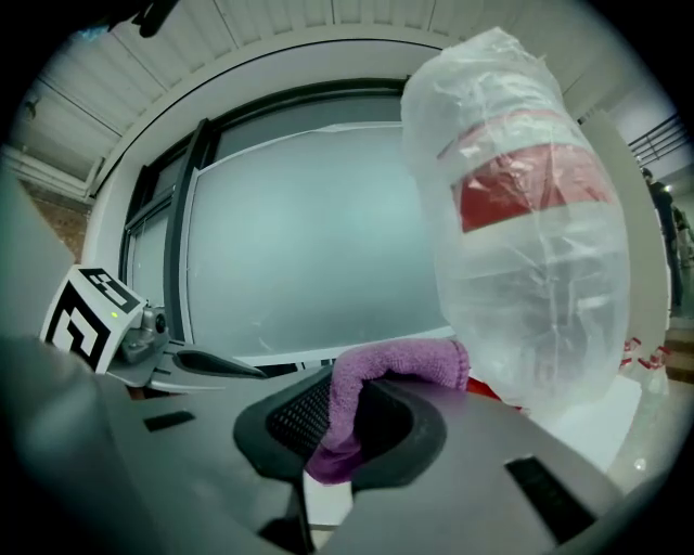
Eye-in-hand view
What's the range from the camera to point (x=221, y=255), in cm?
Point (x=221, y=255) sits about 71.1 centimetres away.

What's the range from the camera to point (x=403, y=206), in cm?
Point (x=403, y=206) sits about 69.4 centimetres away.

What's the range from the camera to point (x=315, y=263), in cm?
Point (x=315, y=263) sits about 69.0 centimetres away.

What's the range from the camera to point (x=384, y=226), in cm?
Point (x=384, y=226) sits about 69.1 centimetres away.

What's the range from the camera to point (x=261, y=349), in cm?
Point (x=261, y=349) sits about 67.5 centimetres away.

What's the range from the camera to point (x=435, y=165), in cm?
Point (x=435, y=165) sits about 14.4 centimetres away.

